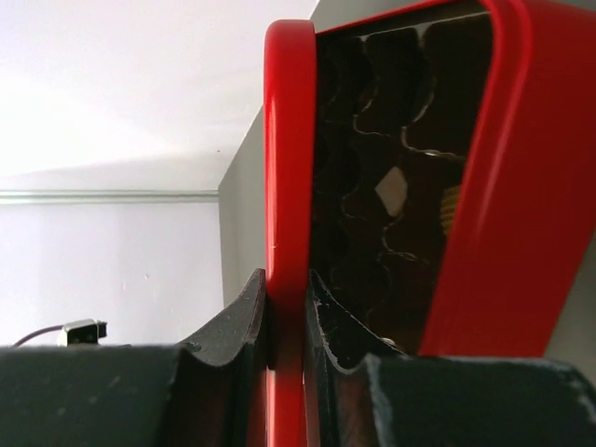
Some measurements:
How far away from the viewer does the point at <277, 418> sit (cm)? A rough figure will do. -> 12 cm
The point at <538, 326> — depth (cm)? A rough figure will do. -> 13 cm
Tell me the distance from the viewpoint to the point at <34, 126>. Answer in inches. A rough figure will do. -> 22 in
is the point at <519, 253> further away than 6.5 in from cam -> no
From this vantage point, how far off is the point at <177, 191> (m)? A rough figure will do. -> 1.02 m
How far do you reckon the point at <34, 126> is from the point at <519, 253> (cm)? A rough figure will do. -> 68 cm
